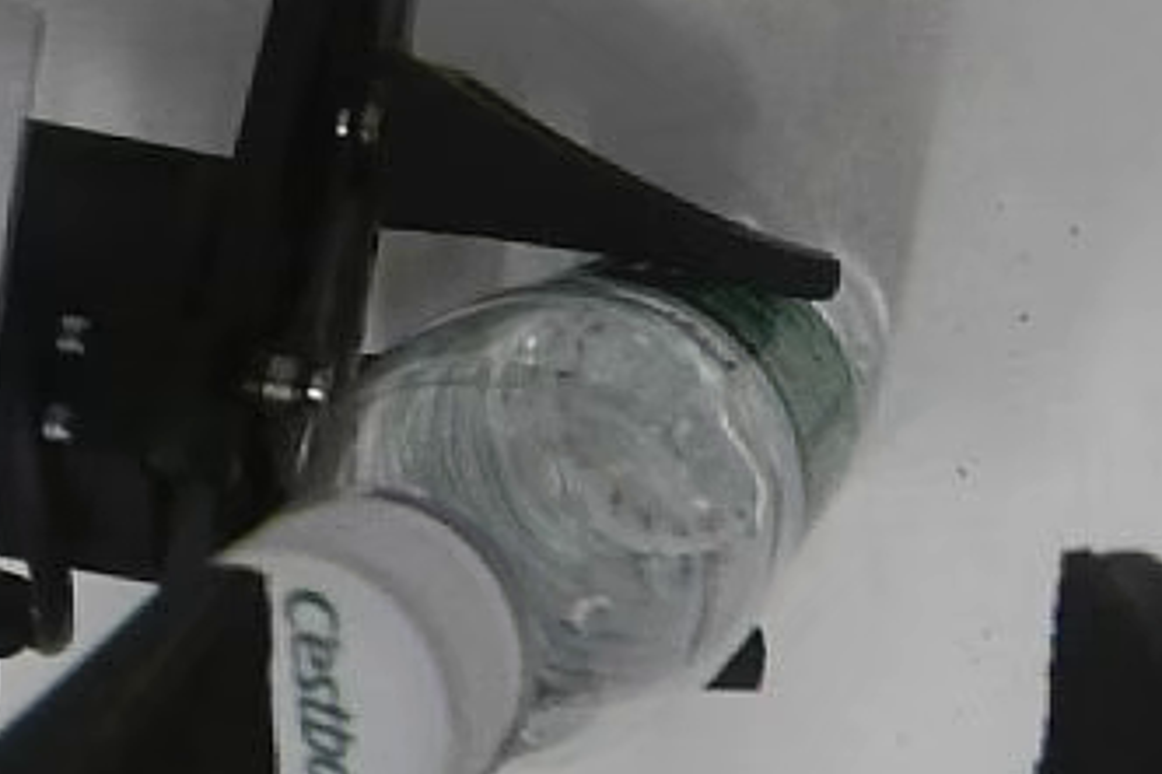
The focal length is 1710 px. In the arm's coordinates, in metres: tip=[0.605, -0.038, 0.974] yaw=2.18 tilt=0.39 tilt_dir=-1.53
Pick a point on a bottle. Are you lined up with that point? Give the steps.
Bottle: at (568, 492)
Going straight down, the gripper lands at: (1005, 247)
Error right in the image ≈ -0.036 m
Error up in the image ≈ -0.011 m
Image right, in the arm's axes = (cos(yaw), sin(yaw)) = (cos(2.18), sin(2.18)) = (-0.572, 0.820)
Image up, in the arm's axes = (-sin(yaw), cos(yaw)) = (-0.820, -0.572)
Move = error right × image right + error up × image up = -0.036 × (-0.572, 0.820) + (-0.011) × (-0.820, -0.572) = (0.030, -0.023) m
Target = tip + move = (0.605, -0.038) + (0.030, -0.023) = (0.635, -0.061) m
Length of the move = √(0.030² + (-0.023)²) = 0.038 m
Lined up (within 0.02 m)? 0.038 ≥ 0.02, so no
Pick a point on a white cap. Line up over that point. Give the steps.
White cap: at (397, 684)
Going straight down, the gripper lands at: (1005, 247)
Error right in the image ≈ -0.028 m
Error up in the image ≈ -0.009 m
Image right, in the arm's axes = (cos(yaw), sin(yaw)) = (cos(2.18), sin(2.18)) = (-0.572, 0.820)
Image up, in the arm's axes = (-sin(yaw), cos(yaw)) = (-0.820, -0.572)
Move = error right × image right + error up × image up = -0.028 × (-0.572, 0.820) + (-0.009) × (-0.820, -0.572) = (0.023, -0.018) m
Target = tip + move = (0.605, -0.038) + (0.023, -0.018) = (0.628, -0.056) m
Length of the move = √(0.023² + (-0.018)²) = 0.029 m
Lined up already (within 0.02 m)? 0.029 ≥ 0.02, so no
